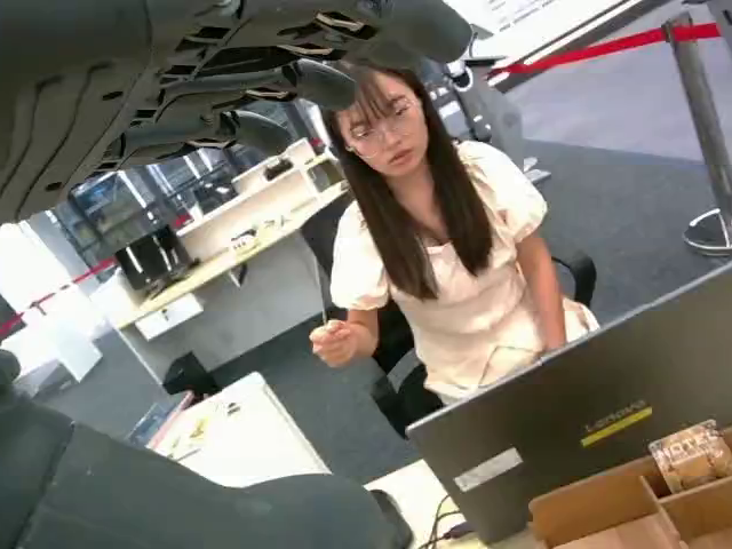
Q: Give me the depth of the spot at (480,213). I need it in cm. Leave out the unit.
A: 82.0
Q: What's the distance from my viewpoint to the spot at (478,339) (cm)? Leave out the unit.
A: 90.7
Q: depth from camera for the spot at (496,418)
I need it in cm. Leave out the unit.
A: 41.0
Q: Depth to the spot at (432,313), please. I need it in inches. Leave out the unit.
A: 35.3
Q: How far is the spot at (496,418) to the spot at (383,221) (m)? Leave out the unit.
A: 0.479
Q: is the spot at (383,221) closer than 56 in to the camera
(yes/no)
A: Yes.
